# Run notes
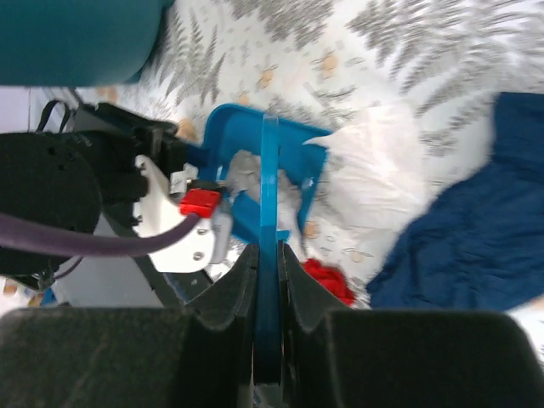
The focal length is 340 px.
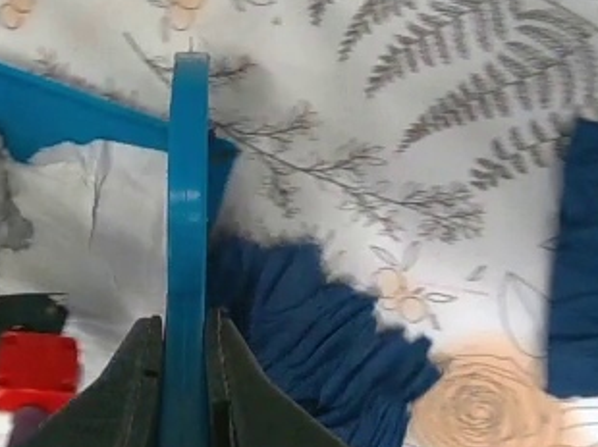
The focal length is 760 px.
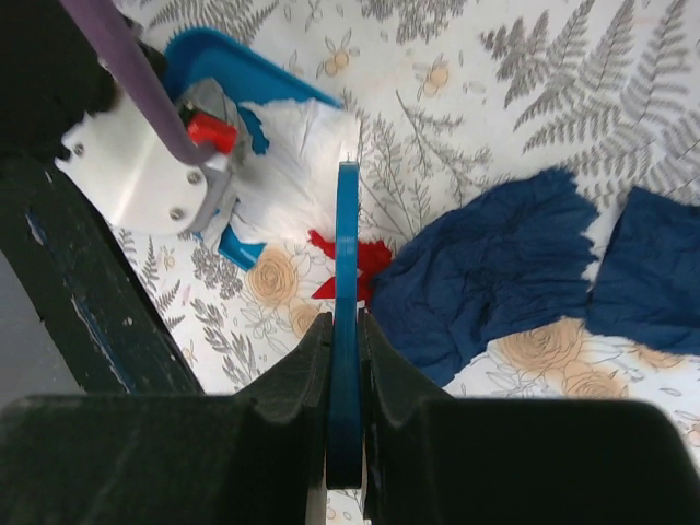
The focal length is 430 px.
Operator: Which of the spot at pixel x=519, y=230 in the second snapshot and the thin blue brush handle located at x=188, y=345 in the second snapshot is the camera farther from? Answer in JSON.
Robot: {"answer": "spot at pixel x=519, y=230 in the second snapshot"}
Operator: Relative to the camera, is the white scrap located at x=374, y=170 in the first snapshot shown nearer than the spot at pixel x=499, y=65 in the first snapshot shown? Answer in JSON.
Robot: {"answer": false}
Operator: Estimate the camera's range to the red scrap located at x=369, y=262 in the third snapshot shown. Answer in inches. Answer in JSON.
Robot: {"answer_in": 10.2}
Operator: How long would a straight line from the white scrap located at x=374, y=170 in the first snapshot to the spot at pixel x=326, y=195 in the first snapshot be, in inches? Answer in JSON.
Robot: {"answer_in": 1.8}
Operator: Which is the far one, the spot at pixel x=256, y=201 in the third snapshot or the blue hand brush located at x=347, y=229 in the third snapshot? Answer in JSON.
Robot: {"answer": "spot at pixel x=256, y=201 in the third snapshot"}
